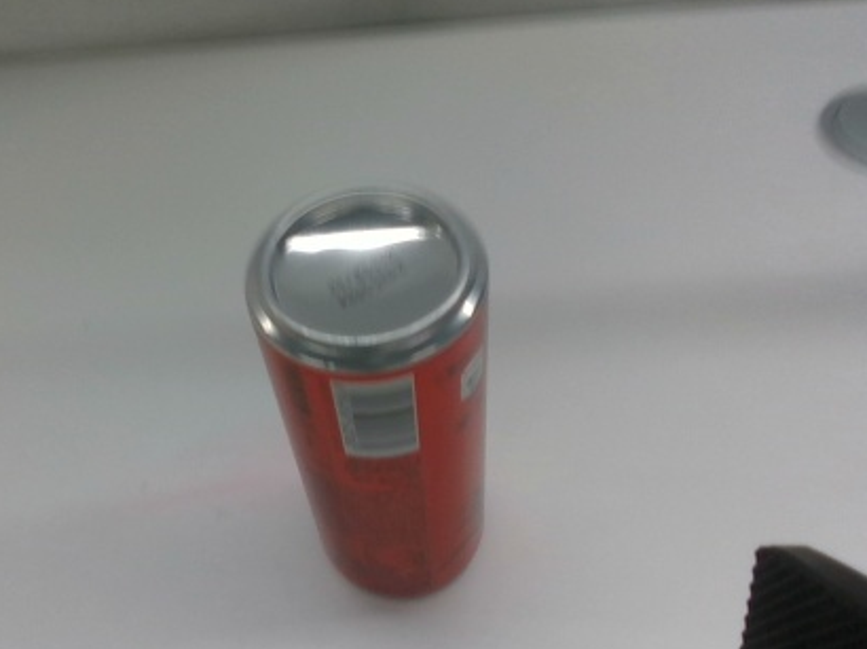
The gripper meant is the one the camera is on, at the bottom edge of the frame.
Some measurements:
The arm's lateral step to align the jaws with the red can at column 371, row 387 is 4 millimeters to the right.
Ignoring sideways offset, the red can at column 371, row 387 is ahead of the fingertips along the gripper's pointing direction by 103 millimeters.
